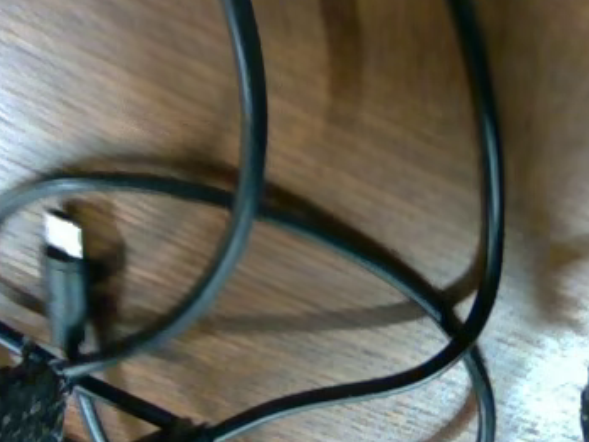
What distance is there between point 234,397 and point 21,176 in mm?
62

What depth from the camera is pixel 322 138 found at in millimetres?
92

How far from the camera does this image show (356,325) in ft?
0.36

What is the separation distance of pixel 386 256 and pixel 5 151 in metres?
0.07

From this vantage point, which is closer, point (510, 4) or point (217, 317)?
point (510, 4)

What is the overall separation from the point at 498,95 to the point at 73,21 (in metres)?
0.07

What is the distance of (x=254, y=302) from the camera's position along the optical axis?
0.360 ft

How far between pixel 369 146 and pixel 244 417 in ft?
0.21

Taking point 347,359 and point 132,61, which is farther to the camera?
point 347,359

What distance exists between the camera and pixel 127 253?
4.27 inches

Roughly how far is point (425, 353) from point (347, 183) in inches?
1.56

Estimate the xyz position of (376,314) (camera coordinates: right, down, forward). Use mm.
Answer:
(16, 18, 107)

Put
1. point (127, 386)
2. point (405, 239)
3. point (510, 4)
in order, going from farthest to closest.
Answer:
point (127, 386) > point (405, 239) > point (510, 4)

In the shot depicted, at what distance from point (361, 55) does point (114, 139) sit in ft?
0.15

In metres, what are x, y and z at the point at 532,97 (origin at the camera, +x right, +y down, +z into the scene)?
(0.038, -0.019, 0.083)

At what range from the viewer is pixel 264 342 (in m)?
0.11

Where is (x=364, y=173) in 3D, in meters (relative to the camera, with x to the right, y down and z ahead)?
(0.012, -0.008, 0.094)

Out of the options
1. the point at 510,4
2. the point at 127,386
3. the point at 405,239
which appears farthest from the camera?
the point at 127,386

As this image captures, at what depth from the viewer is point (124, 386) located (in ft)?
0.41

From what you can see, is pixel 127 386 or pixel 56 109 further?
pixel 127 386

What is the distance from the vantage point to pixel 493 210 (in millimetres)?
93

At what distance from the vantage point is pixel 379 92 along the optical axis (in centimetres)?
8.7

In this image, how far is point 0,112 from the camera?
0.324ft
